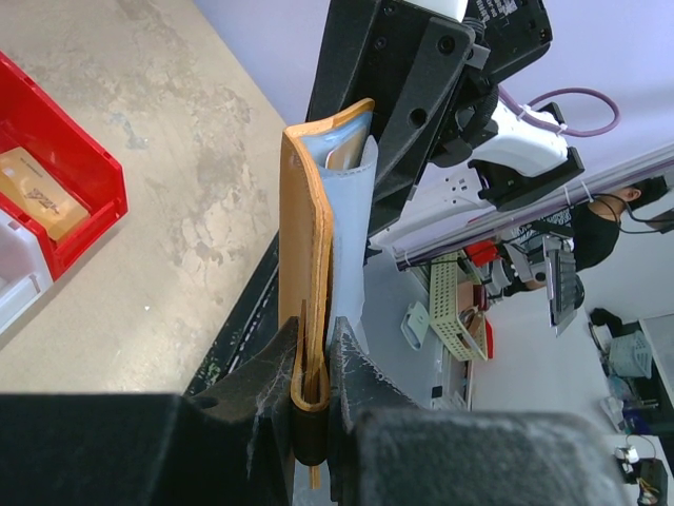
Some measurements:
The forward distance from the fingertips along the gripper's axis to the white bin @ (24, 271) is 15 centimetres.
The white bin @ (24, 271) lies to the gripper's left.
